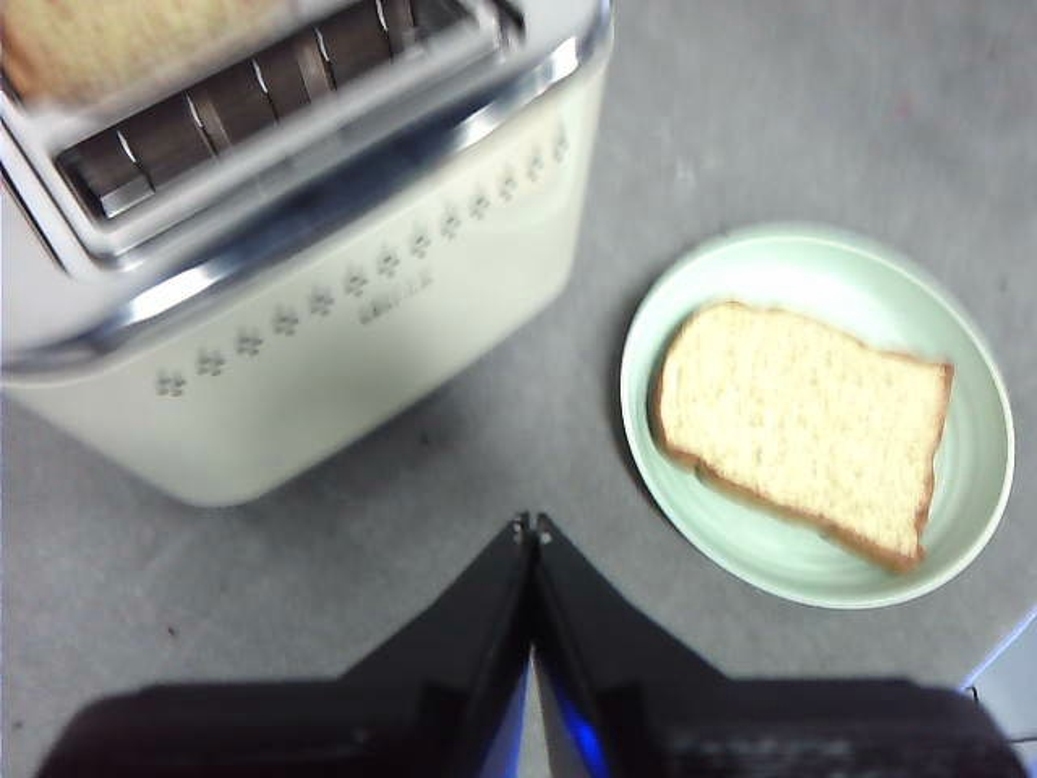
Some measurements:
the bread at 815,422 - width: 14 cm.
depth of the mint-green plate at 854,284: 42 cm.
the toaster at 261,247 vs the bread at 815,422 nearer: The toaster.
